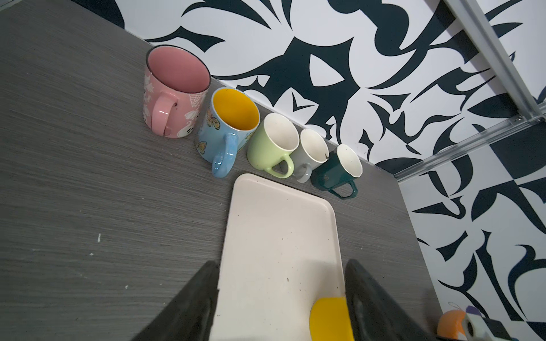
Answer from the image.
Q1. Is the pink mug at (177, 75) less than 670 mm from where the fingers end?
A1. Yes

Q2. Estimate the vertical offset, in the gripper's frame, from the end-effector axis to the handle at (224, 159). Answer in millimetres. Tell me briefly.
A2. You'd move 36 mm down.

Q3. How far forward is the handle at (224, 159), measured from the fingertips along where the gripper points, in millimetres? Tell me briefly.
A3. 199 mm in the pointing direction.

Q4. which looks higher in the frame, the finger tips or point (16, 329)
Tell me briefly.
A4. The finger tips are higher in the frame.

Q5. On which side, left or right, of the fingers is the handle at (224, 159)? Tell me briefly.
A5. Confirmed: left.

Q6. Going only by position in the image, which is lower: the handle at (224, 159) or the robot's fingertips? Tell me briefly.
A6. The robot's fingertips are lower in the image.

